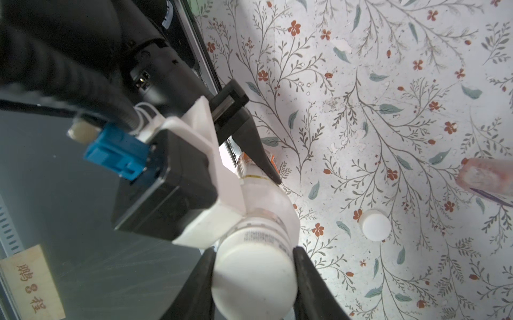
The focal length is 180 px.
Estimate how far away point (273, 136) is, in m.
0.278
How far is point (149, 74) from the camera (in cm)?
12.6
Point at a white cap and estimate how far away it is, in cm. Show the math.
Position in the image: (374, 222)
Edge pixels: (363, 232), (387, 218)
Span in pixels = √((387 − 363)² + (232 − 218)²) = 28 px
Physical span ≈ 3.9 cm
Depth = focal length × physical span / span in pixels = 180 × 3.9 / 28 = 25.1 cm
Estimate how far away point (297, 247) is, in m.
0.092
